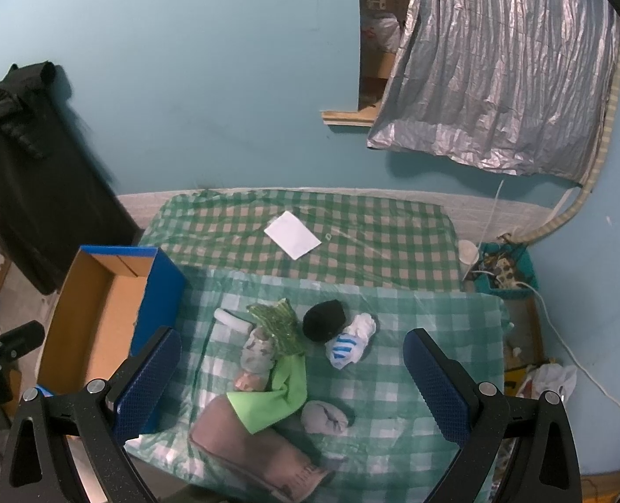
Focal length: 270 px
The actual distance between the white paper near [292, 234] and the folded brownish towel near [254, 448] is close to 28.3 in.
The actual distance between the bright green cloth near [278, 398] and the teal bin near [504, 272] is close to 50.4 in.
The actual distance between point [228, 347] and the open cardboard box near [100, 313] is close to 12.5 in.
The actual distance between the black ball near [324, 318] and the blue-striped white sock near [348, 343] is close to 2.0 in.
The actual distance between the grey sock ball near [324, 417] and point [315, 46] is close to 30.7 in.
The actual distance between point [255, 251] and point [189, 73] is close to 24.9 in.
